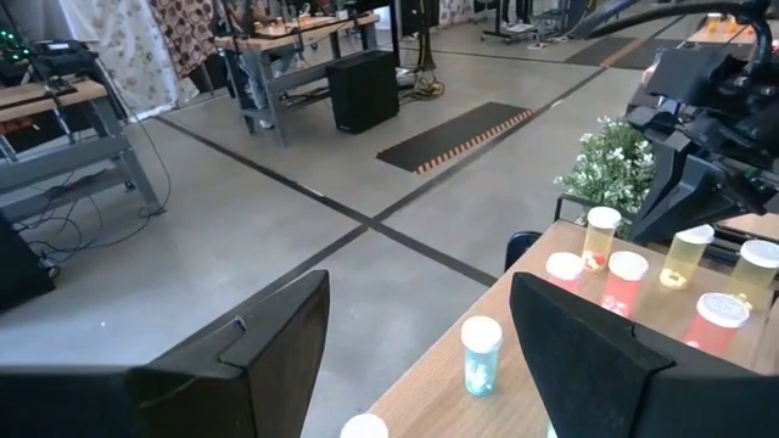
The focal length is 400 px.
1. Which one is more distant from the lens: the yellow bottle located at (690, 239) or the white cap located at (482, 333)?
The yellow bottle is the more distant one.
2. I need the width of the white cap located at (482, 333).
Maybe 2.6 cm.
